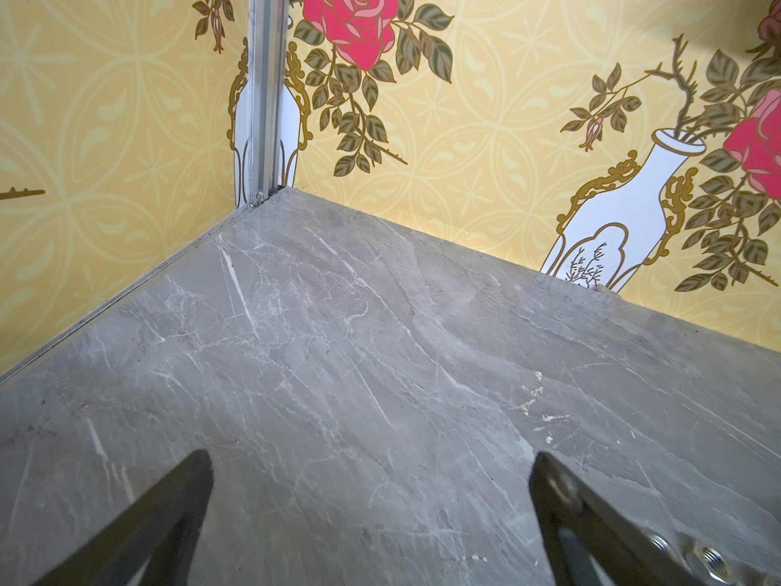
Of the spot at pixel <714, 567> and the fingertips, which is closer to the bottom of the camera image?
the spot at pixel <714, 567>
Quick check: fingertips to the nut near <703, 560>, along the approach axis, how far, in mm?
50 mm
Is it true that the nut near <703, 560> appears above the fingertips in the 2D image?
no
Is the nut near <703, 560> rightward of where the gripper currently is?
yes
